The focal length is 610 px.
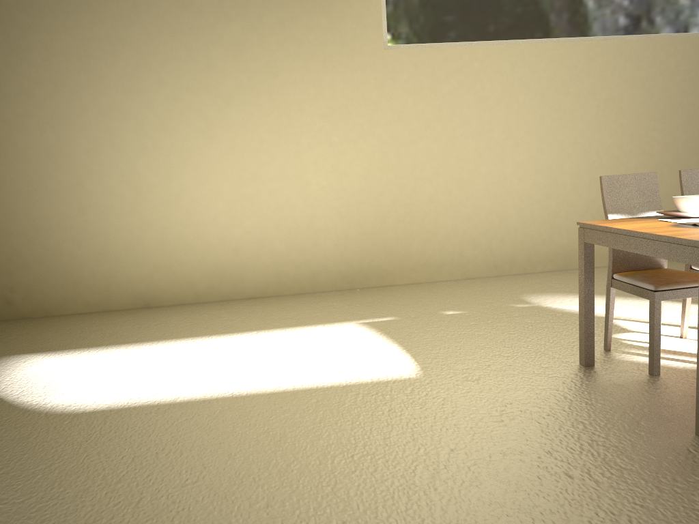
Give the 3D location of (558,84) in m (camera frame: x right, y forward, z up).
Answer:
(2.00, 5.80, 1.70)

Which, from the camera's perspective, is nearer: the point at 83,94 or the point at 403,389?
the point at 403,389

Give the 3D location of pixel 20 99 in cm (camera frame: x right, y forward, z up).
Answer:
(-282, 520, 140)

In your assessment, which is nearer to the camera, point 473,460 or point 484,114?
point 473,460

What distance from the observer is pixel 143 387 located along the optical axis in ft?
11.3

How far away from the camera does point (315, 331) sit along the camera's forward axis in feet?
14.4

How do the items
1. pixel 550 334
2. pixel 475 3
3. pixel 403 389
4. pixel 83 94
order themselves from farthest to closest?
pixel 475 3 → pixel 83 94 → pixel 550 334 → pixel 403 389

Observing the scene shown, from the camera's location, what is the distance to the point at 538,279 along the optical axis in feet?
18.8

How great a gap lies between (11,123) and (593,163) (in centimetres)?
537

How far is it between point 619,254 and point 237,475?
2383 mm

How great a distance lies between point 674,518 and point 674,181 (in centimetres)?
503

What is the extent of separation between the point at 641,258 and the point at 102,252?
173 inches

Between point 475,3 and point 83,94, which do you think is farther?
point 475,3

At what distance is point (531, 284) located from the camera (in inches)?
218

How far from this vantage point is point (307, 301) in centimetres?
541

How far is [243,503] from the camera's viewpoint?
2150mm

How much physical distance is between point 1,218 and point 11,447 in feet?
10.6

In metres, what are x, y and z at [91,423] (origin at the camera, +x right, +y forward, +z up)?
(-1.27, 2.97, -0.79)

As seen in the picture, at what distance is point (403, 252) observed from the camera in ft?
19.1

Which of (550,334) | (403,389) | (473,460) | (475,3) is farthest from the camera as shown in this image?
(475,3)

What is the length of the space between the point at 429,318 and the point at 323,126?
2.14 m

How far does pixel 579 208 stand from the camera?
601 cm

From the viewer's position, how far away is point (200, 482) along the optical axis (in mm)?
2325
